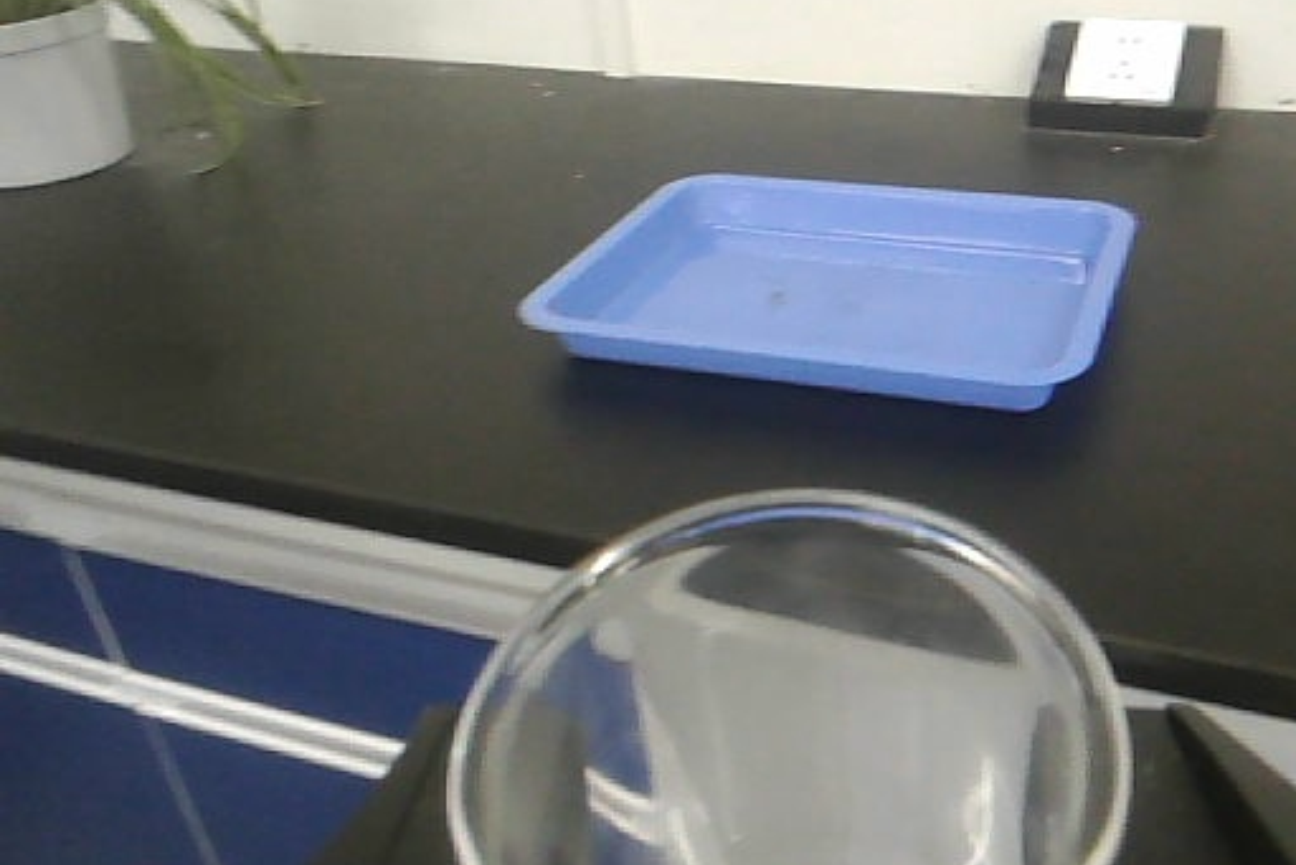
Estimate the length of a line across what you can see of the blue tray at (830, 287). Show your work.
True span ≈ 32.6 cm
Edges: (565, 266), (1106, 310)
Span in pixels = √((1106 − 565)² + (310 − 266)²) = 543 px
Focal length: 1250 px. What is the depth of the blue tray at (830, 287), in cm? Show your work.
Distance from the camera = focal length × true span / span in pixels = 1250 × 32.6 / 543 = 75.0 cm
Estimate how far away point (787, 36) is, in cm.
119.3
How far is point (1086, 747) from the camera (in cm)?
10.2
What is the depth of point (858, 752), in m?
0.12
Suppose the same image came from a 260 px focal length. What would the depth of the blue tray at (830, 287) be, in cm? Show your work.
Distance from the camera = focal length × true span / span in pixels = 260 × 32.6 / 543 = 15.6 cm
